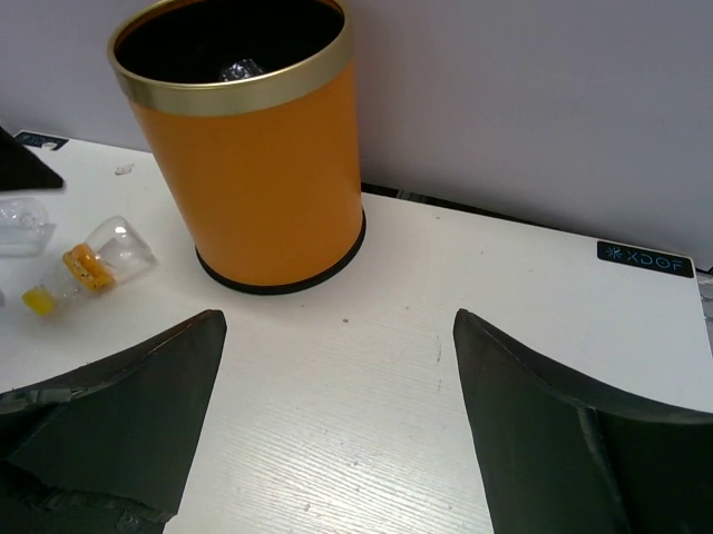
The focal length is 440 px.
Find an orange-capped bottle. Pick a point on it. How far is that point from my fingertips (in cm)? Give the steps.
Where the fingertips would meet: at (338, 322), depth ~ 14.9 cm
Orange-capped bottle: at (95, 261), depth ~ 52.2 cm
Ahead = object depth - fingertip depth = 52.2 - 14.9 = 37.3 cm
Right of the fingertips ~ -30.9 cm
Down from the fingertips ~ -3.1 cm
Total distance = sqrt(ahead**2 + right**2 + down**2) = sqrt(37.3**2 + (-30.9)**2 + (-3.1)**2) = 48.5 cm
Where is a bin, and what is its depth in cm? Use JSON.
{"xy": [251, 145], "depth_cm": 37.7}
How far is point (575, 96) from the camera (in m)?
0.458
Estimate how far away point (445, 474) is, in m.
0.394
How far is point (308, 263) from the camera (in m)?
0.512
